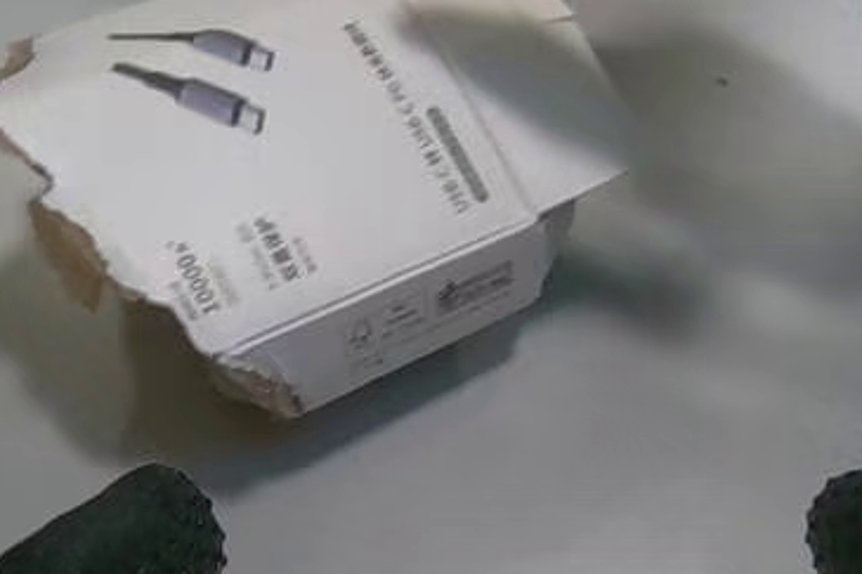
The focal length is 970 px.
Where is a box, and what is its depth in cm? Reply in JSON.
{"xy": [291, 173], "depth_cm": 17.5}
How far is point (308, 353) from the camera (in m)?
0.172
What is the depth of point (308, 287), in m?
0.169
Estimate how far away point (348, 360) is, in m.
0.180
